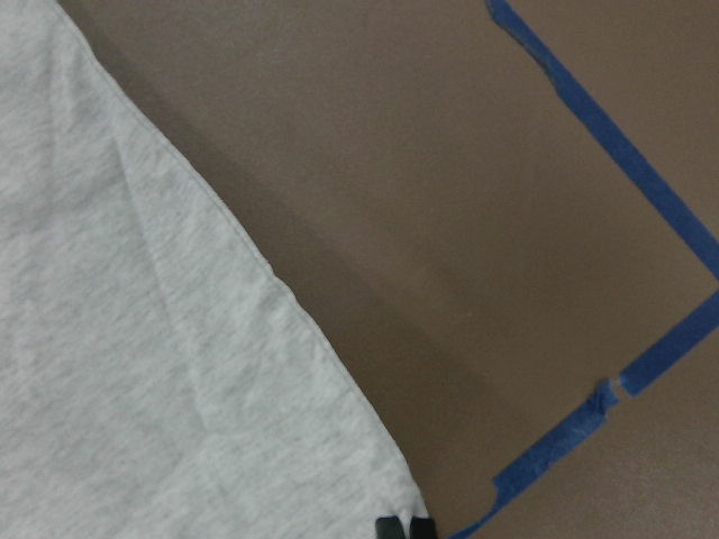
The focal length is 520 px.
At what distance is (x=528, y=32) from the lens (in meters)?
0.214

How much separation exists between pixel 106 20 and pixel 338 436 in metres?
0.193

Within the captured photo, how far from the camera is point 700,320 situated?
19.9 centimetres

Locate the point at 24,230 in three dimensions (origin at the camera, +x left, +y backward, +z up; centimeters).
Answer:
(13.1, -20.2, 1.4)

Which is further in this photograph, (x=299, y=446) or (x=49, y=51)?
(x=49, y=51)

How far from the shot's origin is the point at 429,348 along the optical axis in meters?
0.199

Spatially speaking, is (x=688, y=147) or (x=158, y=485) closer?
(x=158, y=485)

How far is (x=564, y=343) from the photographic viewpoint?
19.9 cm

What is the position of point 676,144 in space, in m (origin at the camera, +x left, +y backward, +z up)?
(-0.127, -0.208, 0.050)

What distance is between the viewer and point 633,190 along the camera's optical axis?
206 millimetres

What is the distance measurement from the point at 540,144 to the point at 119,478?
20.5 cm

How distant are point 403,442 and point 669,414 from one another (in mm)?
100

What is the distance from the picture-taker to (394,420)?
0.196 metres

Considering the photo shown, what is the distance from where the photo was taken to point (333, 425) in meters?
0.170

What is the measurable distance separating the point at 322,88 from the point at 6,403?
17.2cm

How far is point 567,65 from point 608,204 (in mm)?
60

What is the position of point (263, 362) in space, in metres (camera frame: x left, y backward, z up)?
(0.034, -0.182, -0.033)

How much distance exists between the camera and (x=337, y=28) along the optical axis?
21.5 cm

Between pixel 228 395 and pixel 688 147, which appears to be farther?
pixel 688 147

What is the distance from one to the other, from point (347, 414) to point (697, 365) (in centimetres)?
13.6

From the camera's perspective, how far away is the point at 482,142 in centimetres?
20.9
